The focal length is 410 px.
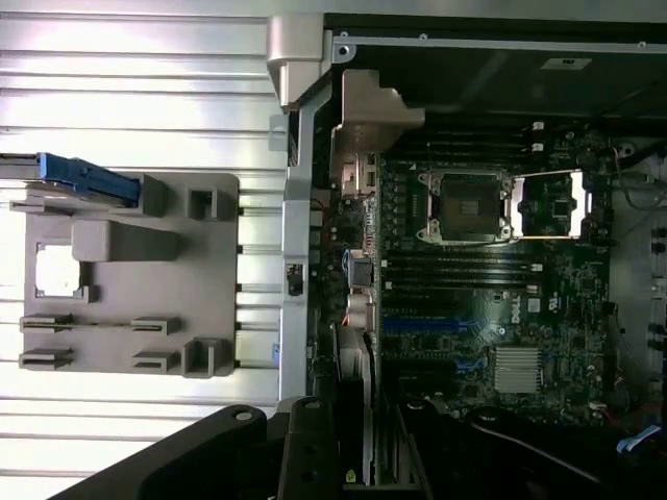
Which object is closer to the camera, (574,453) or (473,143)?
(574,453)

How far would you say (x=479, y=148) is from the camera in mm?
399

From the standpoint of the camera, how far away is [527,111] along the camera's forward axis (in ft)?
1.288

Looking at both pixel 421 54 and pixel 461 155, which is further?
pixel 461 155

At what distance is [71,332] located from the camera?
41.3 centimetres

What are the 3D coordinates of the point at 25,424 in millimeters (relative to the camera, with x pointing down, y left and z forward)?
(177, 321, 424)

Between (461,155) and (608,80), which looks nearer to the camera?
(608,80)

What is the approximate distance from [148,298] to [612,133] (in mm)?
494

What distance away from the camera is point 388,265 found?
397mm

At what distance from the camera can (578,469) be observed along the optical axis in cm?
7.9

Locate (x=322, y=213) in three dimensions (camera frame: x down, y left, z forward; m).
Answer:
(-0.039, 0.009, 0.378)

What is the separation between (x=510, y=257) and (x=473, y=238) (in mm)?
41

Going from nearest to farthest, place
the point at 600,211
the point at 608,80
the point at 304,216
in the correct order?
the point at 304,216 → the point at 608,80 → the point at 600,211

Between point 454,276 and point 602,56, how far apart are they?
0.687 ft

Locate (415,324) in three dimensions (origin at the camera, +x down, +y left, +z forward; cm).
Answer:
(6.8, -8.0, 39.9)

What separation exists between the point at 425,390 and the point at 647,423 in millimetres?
218

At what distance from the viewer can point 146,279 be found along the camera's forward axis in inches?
16.32

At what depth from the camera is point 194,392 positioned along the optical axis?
16.43 inches

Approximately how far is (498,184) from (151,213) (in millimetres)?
335

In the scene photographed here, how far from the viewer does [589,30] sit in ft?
0.834

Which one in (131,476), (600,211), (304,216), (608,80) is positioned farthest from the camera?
(600,211)

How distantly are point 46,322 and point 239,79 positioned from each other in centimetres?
30.4

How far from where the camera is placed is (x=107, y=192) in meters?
0.330
